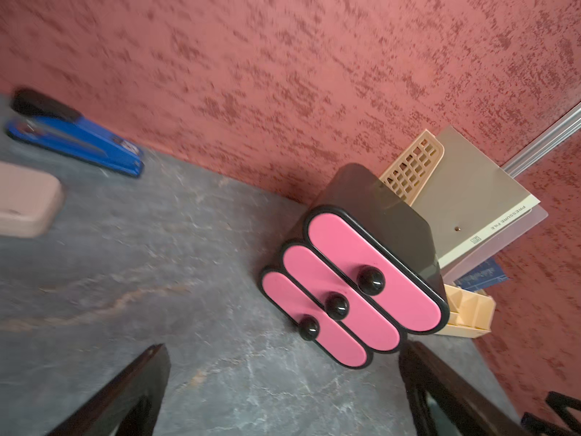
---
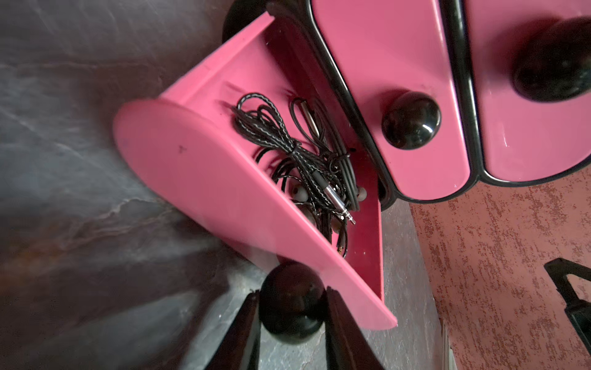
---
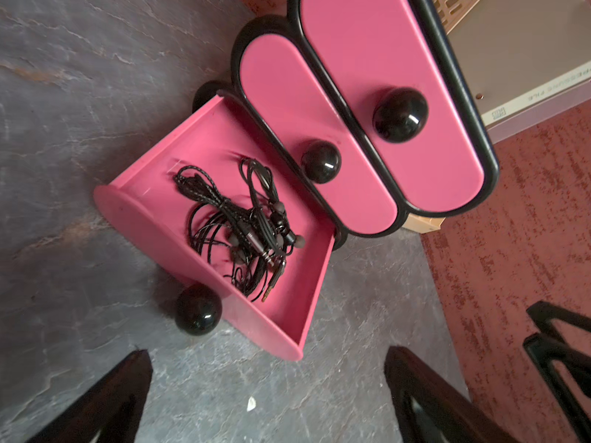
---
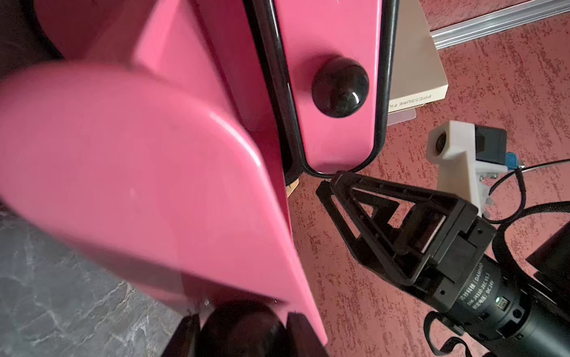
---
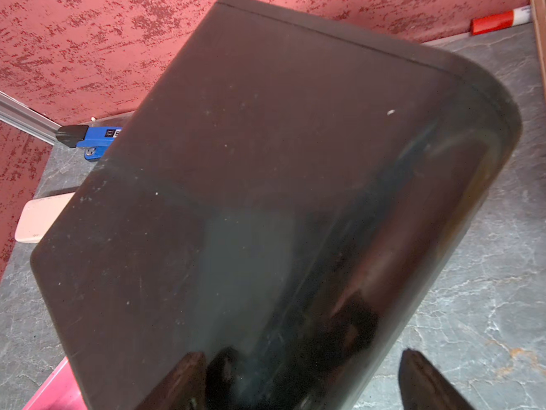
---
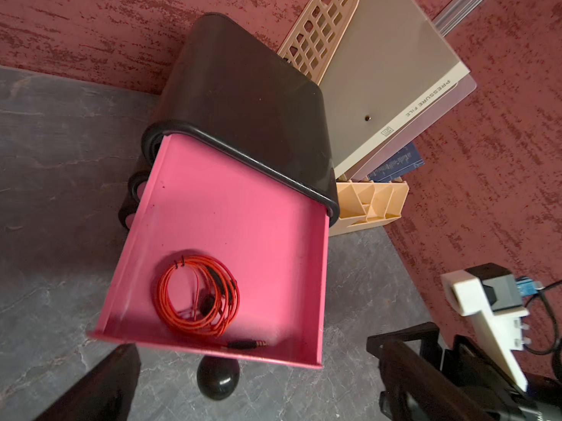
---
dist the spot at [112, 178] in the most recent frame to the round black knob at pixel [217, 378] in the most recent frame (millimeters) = 267
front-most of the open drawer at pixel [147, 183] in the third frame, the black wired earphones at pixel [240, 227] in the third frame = open drawer
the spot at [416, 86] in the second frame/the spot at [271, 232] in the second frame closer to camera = spot at [271, 232] in the second frame
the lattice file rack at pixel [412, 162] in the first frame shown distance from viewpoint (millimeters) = 574
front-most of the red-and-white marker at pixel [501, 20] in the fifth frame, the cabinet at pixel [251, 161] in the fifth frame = cabinet
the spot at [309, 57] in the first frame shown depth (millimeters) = 413
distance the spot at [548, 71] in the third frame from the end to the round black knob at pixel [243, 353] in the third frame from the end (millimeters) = 931
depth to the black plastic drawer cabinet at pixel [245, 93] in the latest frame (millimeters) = 244
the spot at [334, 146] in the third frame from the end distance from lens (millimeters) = 211
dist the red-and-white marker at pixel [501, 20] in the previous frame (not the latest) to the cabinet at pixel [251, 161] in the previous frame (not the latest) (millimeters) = 339
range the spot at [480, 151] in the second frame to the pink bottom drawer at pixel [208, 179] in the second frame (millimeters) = 172
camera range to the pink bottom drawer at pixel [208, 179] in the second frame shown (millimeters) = 68
